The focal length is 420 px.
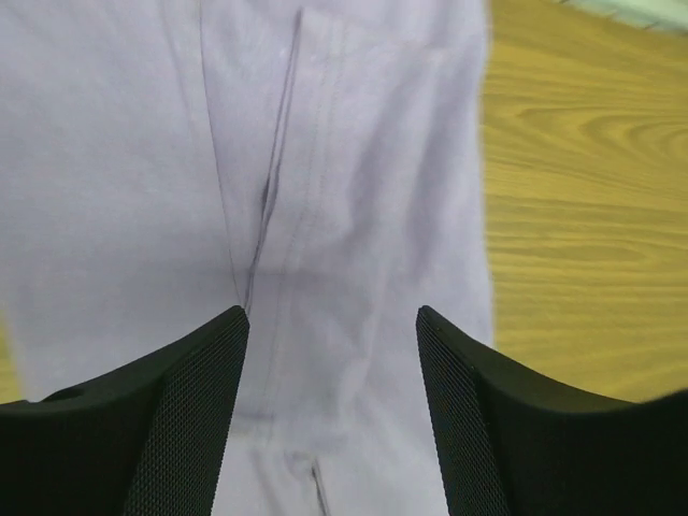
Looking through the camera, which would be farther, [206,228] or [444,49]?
[444,49]

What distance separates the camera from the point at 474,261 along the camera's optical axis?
23.9 cm

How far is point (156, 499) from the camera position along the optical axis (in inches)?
2.89

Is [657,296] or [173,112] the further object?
[657,296]

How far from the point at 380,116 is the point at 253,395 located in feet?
0.498

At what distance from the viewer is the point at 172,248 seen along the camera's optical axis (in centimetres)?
18.8

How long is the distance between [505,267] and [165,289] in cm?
18.5

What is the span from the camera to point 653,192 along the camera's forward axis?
0.276m

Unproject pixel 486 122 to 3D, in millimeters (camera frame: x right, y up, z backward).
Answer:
(76, 78, -230)

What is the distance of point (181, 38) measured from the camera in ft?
0.582

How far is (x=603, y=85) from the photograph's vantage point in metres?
0.252

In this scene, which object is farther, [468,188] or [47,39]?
[468,188]

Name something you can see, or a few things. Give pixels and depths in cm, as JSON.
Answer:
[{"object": "lavender cloth", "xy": [355, 161], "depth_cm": 20.9}]

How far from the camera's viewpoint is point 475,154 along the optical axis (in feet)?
0.749

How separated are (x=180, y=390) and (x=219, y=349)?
0.088 ft

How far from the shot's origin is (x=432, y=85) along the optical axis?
0.214 m

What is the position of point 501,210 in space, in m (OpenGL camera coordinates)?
(0.088, 0.031, -0.240)

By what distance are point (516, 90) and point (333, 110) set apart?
0.357 feet
